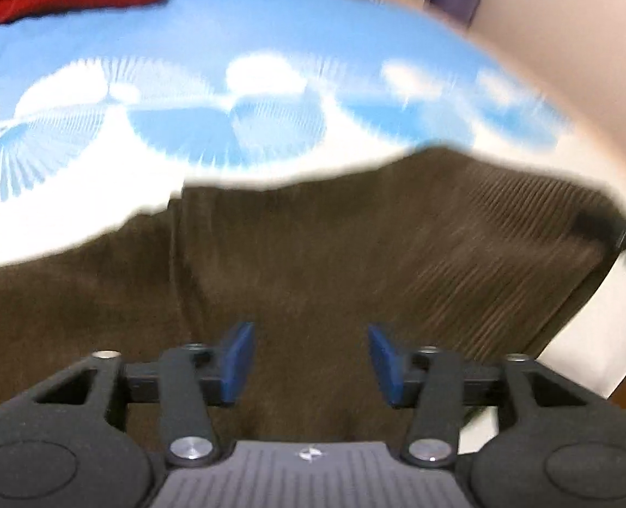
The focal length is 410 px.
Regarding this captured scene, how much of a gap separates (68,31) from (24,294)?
0.607 m

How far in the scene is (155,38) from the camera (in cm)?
59.1

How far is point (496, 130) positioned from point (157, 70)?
565 millimetres

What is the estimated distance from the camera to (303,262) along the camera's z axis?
30.7 centimetres

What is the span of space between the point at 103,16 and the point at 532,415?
88.7 centimetres

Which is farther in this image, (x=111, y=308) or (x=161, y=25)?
(x=161, y=25)

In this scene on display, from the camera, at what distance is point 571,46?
3.369 ft

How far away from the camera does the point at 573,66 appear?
1.052 meters

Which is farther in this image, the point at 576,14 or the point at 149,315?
the point at 576,14

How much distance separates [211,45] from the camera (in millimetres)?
609

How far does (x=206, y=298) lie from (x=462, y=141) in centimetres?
47.0

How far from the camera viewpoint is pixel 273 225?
1.032ft

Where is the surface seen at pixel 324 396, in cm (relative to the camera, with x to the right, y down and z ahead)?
(0.7, 9.1, 24.9)

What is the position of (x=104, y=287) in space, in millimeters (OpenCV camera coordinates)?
(-142, 24, 250)

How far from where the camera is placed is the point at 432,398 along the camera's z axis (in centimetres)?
7.6

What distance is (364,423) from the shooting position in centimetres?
24.1

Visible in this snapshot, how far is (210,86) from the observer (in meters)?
0.510

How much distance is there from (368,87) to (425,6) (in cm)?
82.2

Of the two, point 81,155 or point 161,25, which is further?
point 161,25

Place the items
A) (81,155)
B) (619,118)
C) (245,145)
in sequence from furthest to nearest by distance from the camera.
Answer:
(619,118) → (245,145) → (81,155)

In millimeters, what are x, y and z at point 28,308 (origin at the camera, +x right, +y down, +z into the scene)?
(-185, 38, 216)

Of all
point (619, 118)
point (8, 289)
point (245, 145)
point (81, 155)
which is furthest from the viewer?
point (619, 118)

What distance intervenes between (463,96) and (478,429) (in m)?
0.649
